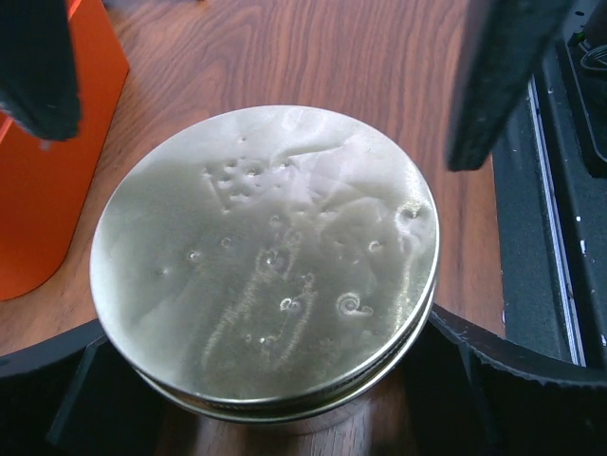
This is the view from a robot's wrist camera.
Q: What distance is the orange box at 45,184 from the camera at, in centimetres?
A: 15.4
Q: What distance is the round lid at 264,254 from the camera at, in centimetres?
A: 8.2
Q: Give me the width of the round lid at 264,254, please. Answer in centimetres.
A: 7.8
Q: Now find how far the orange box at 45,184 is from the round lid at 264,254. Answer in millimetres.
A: 127
